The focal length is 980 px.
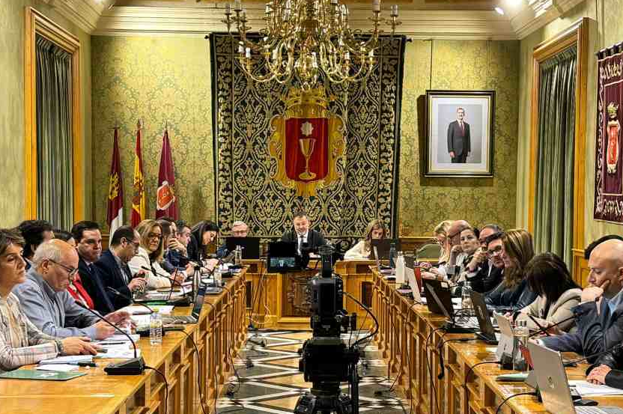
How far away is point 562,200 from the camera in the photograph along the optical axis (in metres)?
10.5

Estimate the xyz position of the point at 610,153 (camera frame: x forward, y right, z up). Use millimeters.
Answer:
(8807, 2697, 480)

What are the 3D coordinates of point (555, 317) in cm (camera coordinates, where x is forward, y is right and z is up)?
(542, 136, -62)

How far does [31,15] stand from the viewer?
9677 millimetres

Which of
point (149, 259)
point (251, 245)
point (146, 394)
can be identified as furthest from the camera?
point (251, 245)

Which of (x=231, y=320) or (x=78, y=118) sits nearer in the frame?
(x=231, y=320)

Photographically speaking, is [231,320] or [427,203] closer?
[231,320]

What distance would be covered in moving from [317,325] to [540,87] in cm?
901

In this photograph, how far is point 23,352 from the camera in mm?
4131

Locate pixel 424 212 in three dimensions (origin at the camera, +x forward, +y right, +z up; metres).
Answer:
(12.78, 1.48, -0.07)

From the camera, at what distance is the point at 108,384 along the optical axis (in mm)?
3646

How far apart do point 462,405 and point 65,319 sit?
7.92 ft

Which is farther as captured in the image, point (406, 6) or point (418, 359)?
point (406, 6)

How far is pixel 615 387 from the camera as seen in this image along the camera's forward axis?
359 cm

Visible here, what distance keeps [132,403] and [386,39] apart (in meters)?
9.34

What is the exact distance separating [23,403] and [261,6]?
993 cm

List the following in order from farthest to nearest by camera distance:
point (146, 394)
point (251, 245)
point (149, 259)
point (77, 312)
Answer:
point (251, 245) > point (149, 259) > point (77, 312) > point (146, 394)

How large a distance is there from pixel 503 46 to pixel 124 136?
16.5 feet

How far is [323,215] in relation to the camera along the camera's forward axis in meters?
12.7

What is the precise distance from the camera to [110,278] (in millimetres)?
7399

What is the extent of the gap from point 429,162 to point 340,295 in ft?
31.8

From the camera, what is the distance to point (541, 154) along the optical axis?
11331 millimetres

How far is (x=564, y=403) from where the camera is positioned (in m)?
2.89
